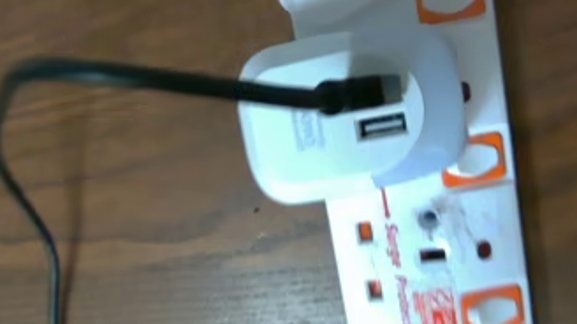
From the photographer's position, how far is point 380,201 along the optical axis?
20.3 centimetres

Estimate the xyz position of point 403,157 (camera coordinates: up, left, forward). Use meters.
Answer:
(0.001, -0.033, 0.166)

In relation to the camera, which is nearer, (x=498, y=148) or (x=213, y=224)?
(x=498, y=148)

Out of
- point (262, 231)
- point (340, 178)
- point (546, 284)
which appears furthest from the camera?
point (262, 231)

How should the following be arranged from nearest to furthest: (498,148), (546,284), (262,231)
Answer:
(498,148)
(546,284)
(262,231)

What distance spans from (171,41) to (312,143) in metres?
0.103

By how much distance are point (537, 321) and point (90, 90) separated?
0.213 metres

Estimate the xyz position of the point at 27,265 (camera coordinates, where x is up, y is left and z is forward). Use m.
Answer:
(-0.054, 0.138, 0.289)

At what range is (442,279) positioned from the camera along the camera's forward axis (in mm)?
201

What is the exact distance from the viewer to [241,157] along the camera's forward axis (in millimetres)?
245

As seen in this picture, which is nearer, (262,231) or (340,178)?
(340,178)

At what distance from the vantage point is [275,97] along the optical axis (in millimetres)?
122

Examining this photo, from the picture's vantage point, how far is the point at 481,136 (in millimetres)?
194

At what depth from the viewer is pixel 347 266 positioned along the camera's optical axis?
8.36 inches

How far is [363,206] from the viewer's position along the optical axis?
0.206m

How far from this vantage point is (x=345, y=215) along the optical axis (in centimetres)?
20.9

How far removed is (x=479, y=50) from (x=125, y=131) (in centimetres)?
15.3

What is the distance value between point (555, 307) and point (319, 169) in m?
0.114

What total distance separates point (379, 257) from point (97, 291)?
150mm

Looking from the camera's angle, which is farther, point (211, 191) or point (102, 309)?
point (102, 309)

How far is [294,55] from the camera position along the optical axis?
0.174 metres

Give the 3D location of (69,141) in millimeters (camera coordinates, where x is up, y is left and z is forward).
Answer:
(10, 105, 269)

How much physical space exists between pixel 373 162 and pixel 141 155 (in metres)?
0.129
